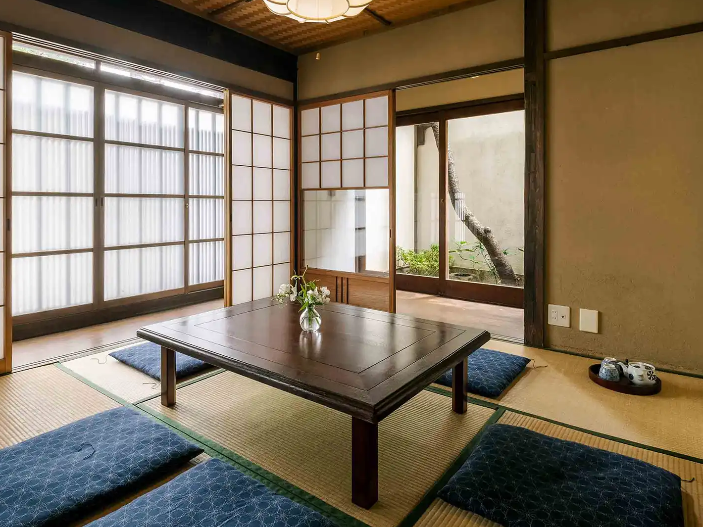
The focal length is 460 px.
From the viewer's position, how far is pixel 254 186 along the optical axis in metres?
4.65

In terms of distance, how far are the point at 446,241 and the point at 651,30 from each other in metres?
3.45

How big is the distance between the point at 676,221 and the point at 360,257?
2.64 meters

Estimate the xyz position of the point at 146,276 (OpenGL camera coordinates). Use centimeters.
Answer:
(-234, -15, -511)

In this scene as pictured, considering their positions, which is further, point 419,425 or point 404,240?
point 404,240

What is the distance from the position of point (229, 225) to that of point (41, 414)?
2355mm

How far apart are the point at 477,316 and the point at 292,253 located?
84.1 inches

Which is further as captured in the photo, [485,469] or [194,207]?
[194,207]

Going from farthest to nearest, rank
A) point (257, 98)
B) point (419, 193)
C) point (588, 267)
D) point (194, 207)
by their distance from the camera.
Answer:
1. point (419, 193)
2. point (194, 207)
3. point (257, 98)
4. point (588, 267)

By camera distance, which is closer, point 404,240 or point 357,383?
point 357,383

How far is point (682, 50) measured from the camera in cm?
305

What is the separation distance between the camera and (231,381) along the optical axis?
114 inches

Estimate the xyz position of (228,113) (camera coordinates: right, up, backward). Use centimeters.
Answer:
(-118, 143, -429)

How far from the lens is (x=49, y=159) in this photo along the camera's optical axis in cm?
417

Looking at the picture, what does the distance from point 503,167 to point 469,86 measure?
1.10 metres

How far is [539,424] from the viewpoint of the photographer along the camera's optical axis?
2421 millimetres

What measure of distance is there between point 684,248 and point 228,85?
12.5 ft

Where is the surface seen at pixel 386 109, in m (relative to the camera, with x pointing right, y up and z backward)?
(0.32, 1.47, -4.39)

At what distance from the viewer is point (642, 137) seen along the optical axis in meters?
3.19

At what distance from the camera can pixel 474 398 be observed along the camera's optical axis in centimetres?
273

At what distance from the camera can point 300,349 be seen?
7.24ft

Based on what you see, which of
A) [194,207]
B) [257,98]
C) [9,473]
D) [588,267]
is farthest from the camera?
[194,207]

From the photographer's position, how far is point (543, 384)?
9.72ft
